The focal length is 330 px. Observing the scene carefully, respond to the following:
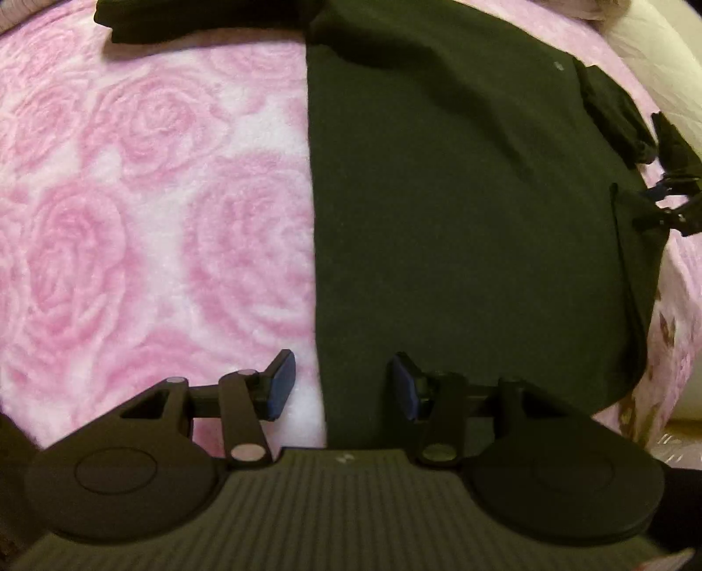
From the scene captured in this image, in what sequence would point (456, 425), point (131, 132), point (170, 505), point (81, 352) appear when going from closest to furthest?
point (170, 505)
point (456, 425)
point (81, 352)
point (131, 132)

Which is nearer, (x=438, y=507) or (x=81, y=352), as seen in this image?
(x=438, y=507)

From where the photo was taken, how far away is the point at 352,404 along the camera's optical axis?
0.132 meters

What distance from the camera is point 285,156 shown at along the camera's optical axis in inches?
6.90

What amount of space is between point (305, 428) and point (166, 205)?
0.438ft

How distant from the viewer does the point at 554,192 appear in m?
0.195

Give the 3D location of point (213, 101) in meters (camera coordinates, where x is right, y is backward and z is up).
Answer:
(-0.089, -0.178, 0.121)

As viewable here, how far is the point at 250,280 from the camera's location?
0.153 m

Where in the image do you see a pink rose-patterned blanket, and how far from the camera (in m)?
[154,197], 0.154 m

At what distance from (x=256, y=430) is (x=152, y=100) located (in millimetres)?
221

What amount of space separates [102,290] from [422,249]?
165 millimetres

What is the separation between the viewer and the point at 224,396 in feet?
0.273

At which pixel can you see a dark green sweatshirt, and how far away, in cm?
(460, 197), 17.3 cm

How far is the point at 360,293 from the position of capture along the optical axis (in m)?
0.148

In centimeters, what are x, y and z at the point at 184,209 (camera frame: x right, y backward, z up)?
(-8.7, -15.6, 4.1)

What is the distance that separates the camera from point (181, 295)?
14.4 cm

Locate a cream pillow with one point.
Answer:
(657, 52)

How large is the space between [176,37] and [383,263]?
0.847ft

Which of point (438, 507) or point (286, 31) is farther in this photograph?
point (286, 31)

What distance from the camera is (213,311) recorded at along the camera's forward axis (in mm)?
146
